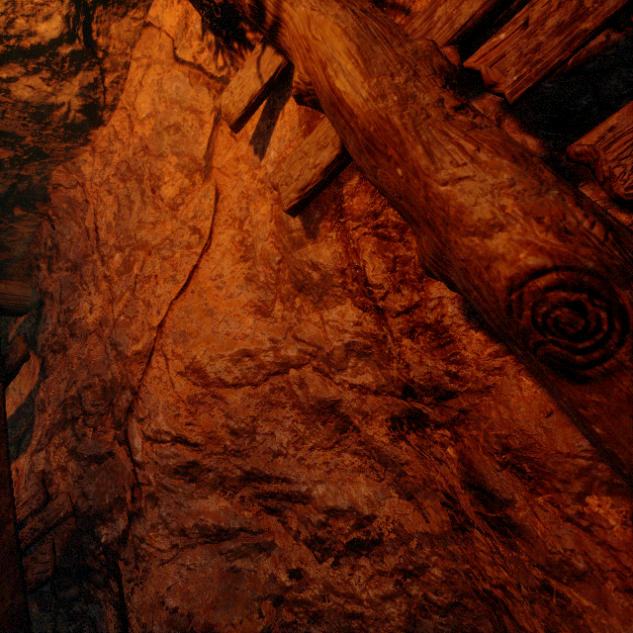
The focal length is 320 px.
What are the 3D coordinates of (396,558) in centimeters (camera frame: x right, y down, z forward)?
(36, 109, 143)

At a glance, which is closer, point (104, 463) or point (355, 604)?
point (355, 604)

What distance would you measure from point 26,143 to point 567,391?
4048 mm

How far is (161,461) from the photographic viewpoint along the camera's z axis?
2.08 m

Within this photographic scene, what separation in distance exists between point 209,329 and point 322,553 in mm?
1399

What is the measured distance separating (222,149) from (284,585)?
9.03 ft

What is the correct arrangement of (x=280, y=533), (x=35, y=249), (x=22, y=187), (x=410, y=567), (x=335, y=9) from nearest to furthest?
1. (x=335, y=9)
2. (x=410, y=567)
3. (x=280, y=533)
4. (x=22, y=187)
5. (x=35, y=249)

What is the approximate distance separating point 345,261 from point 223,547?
189 centimetres

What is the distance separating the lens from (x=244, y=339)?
6.29ft

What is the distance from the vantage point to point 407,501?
141 centimetres

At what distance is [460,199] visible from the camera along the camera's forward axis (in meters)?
0.73

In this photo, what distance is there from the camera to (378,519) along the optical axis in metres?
1.49

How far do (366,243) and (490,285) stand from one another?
0.70m

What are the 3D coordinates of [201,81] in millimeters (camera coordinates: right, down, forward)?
(-822, -1676, 2258)

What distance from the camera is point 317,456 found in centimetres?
169

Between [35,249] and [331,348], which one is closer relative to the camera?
[331,348]

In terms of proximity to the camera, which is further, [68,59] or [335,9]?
[68,59]

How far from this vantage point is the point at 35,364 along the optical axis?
3648 mm

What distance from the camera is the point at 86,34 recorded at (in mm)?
2330

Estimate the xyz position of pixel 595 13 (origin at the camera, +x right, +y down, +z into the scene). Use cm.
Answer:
(82, -89, 93)

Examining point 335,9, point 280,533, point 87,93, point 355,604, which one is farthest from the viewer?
point 87,93

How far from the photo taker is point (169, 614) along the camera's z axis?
190cm

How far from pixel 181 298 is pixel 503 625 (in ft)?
7.39
